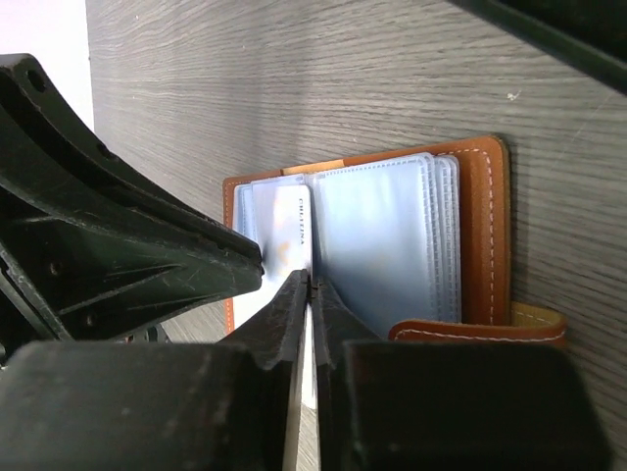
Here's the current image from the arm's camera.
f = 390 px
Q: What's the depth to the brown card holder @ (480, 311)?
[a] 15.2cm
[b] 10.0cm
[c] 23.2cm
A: b
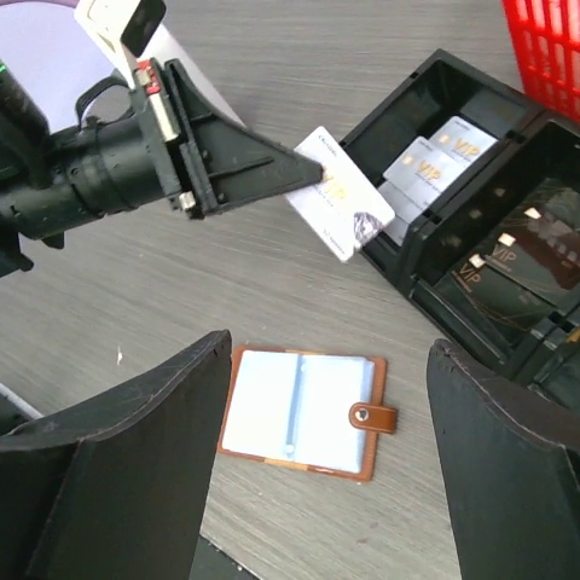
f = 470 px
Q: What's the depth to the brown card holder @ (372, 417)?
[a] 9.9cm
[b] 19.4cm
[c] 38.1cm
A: c
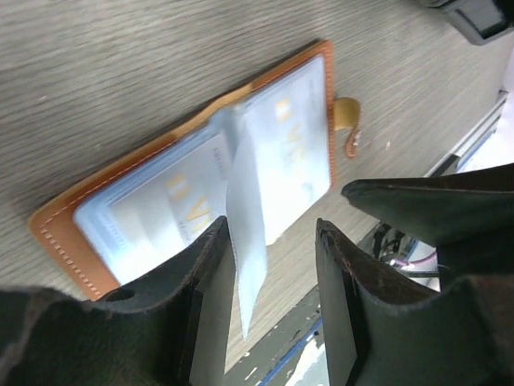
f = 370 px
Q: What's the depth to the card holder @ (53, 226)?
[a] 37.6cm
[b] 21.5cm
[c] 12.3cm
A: c
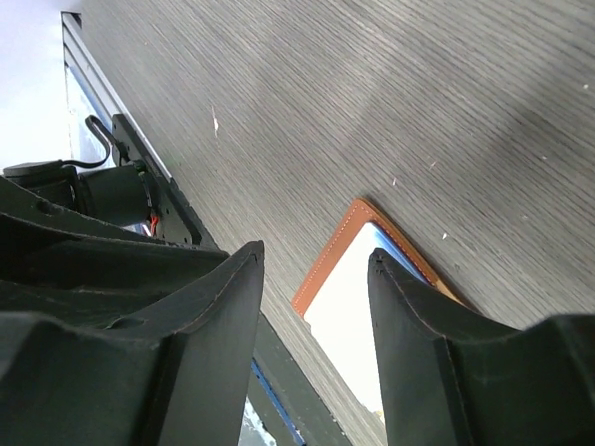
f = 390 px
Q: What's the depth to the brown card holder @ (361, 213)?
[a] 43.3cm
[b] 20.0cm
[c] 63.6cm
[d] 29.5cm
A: b
